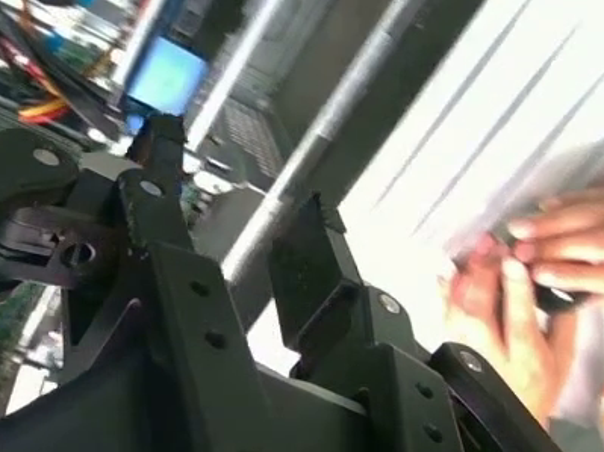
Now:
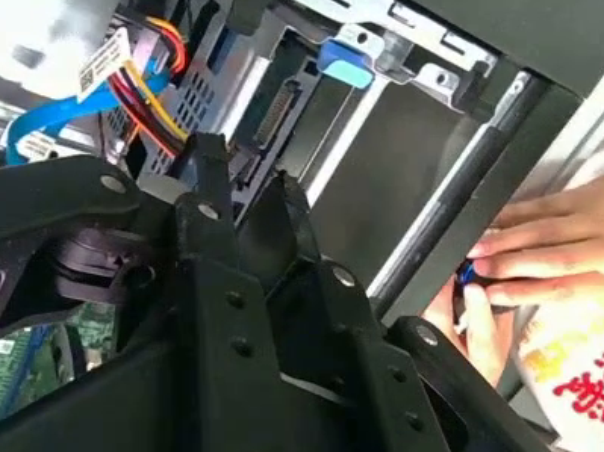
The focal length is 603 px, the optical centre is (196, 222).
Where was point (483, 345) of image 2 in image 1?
[520, 336]
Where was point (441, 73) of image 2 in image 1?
out of view
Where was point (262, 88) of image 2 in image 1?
out of view
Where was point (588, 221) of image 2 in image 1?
out of view
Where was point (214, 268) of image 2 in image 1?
on the gripper
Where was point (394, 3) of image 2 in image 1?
out of view
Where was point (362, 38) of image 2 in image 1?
out of view
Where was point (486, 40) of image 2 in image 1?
out of view
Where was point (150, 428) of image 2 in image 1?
on the gripper
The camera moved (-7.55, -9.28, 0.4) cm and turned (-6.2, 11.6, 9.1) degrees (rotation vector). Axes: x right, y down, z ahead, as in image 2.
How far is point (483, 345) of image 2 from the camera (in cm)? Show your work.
Same point in image 1: (520, 336)
Lens distortion: small
Corrected for the turn = (520, 336) rotated by (6.2, -11.6, -9.1) degrees = (382, 225)
Shift in y = 225 - 345 = -120 px
Pixels from centre = 225 - 222 = 3 px
Depth = (focal length · move down - pixels from centre · move ahead) / shift = (603 · (-9.28) - 3 · 0.4) / (-120) = (-5595.84 - 1.2) / (-120) = -5597.04 / (-120) = 46.6 cm
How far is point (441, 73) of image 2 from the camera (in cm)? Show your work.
Same point in image 1: out of view, so can't triangulate
Depth by eye ≈ 19.6 cm
